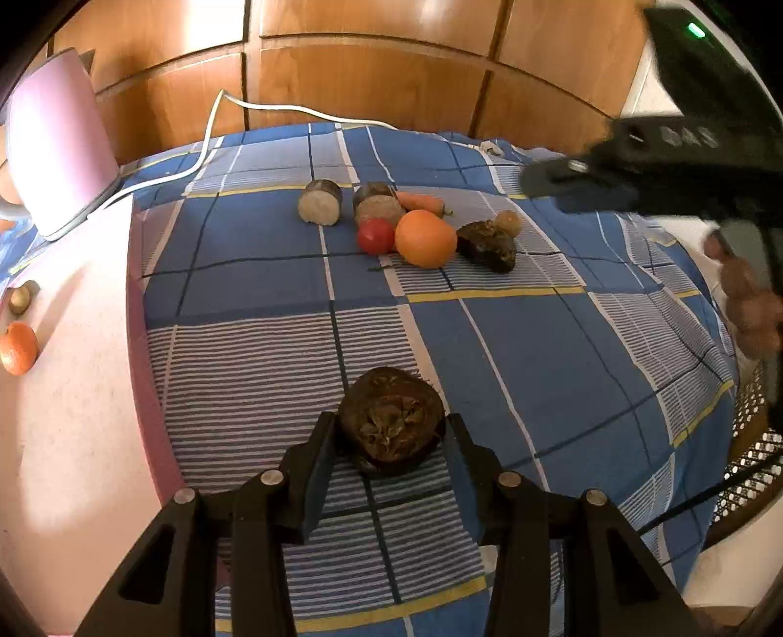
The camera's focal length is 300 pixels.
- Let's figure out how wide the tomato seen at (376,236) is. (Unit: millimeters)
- About 24 millimeters, judging by the image.
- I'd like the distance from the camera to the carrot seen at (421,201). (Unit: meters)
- About 0.231 meters from the camera.
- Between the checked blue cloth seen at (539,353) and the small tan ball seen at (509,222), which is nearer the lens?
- Pretty sure it's the checked blue cloth.
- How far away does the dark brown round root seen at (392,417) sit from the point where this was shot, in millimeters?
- The dark brown round root seen at (392,417) sits about 106 millimeters away.
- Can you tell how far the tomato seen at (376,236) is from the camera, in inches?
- Close to 7.4 inches.
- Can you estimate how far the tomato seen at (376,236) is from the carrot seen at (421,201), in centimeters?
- ~7.4 centimeters
